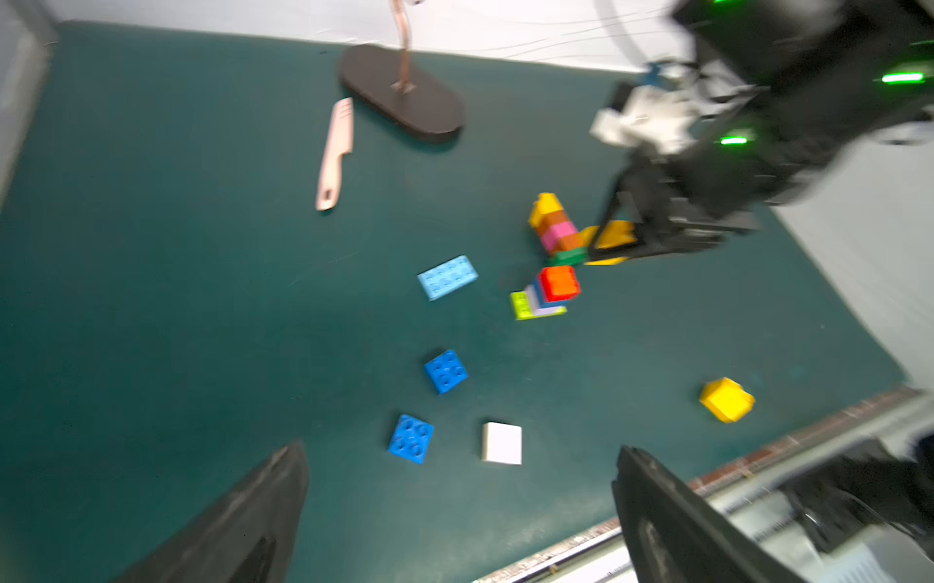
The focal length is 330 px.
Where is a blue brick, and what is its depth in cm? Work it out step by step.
Position in the image: (452, 274)
Endpoints: (424, 288), (471, 265)
Apparent size = √((471 − 424)² + (288 − 265)²) = 52 px
Actual size ≈ 6.5 cm
Depth = focal length × actual size ÷ apparent size = 330 × 6.5 ÷ 52 = 41.2 cm
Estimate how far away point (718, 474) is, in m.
0.369
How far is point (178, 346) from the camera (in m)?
0.306
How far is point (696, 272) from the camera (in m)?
0.502
